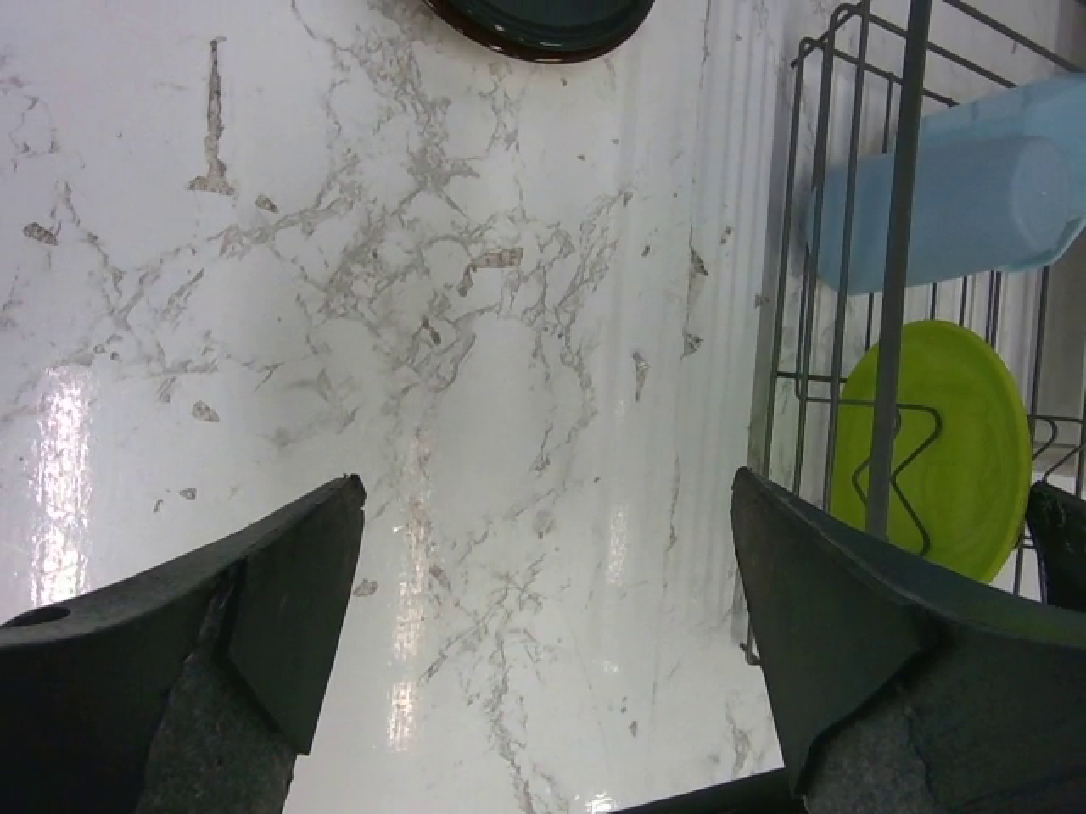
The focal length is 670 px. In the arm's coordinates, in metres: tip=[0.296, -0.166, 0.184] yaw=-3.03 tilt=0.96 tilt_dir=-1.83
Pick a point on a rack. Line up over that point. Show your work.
Rack: pixel (849, 255)
Where the gripper would land: (376, 446)
Offset right in the picture ≈ 0.243 m
Offset up in the picture ≈ 0.100 m
Picture right, in the arm's axes = (cos(yaw), sin(yaw)) = (cos(-3.03), sin(-3.03)) = (-0.994, -0.111)
Picture up, in the arm's axes = (-sin(yaw), cos(yaw)) = (0.111, -0.994)
Move = offset right × picture right + offset up × picture up = 0.243 × (-0.994, -0.111) + 0.100 × (0.111, -0.994) = (-0.230, -0.126) m
Goal = tip + move = (0.296, -0.166) + (-0.230, -0.126) = (0.066, -0.292) m
Distance to move = √((-0.230)² + (-0.126)²) = 0.262 m
Already lined up (within 0.02 m)? 0.262 ≥ 0.02, so no
